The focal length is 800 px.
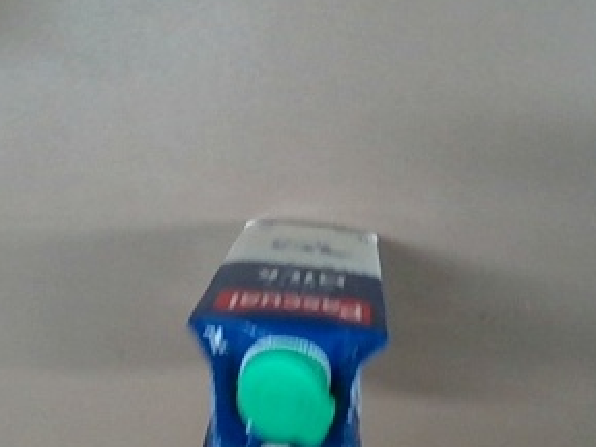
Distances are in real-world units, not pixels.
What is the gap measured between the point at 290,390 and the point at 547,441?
27.3 centimetres

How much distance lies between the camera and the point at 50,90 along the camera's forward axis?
1.498ft

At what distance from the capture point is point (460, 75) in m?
0.445

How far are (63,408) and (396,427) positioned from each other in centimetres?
20.7

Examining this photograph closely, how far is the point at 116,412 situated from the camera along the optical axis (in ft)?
1.599

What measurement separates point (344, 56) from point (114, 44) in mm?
124

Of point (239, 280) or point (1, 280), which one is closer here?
point (239, 280)

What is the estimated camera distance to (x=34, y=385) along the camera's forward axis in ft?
1.598

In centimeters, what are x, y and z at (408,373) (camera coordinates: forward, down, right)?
(47.4, 9.0, 6.7)

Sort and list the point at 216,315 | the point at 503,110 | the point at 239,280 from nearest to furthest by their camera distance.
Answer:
the point at 216,315, the point at 239,280, the point at 503,110

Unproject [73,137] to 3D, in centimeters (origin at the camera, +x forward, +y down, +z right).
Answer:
(46.0, -4.7, -12.6)

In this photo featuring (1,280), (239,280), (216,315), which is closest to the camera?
(216,315)

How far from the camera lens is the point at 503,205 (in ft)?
1.493

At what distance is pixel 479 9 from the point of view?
43.9cm

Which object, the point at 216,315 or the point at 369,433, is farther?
the point at 369,433

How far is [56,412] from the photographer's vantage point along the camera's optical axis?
0.489 m

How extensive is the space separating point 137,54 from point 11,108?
0.078 m

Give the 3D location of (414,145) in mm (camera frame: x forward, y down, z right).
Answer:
(452, -42, 65)

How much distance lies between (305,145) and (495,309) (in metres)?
0.145

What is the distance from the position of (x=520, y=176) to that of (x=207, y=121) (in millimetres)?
176

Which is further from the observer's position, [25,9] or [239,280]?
[25,9]

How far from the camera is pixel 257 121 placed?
454 millimetres

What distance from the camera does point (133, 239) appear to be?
46.8 cm
